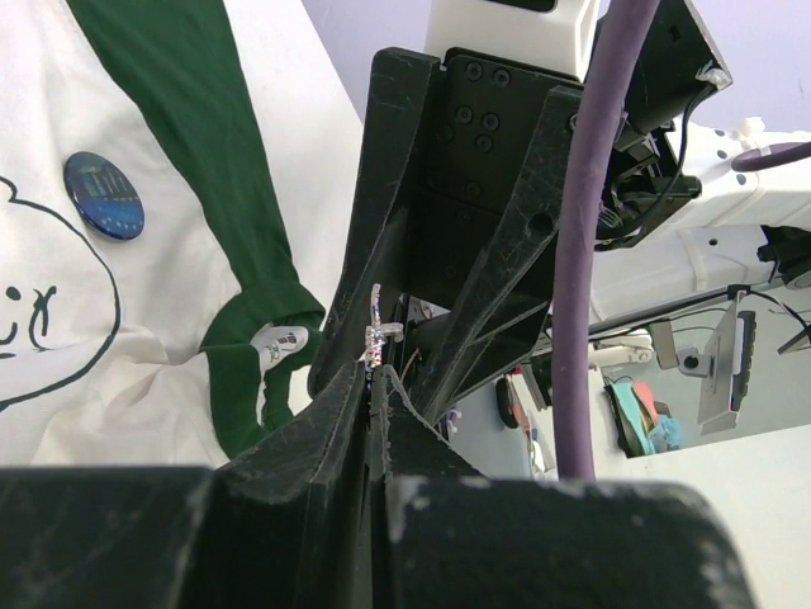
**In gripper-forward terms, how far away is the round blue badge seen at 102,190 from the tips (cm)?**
11.9 centimetres

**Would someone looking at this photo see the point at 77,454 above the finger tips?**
no

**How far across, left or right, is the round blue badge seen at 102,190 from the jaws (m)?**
0.129 metres left

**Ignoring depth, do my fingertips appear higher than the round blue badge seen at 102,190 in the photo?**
no

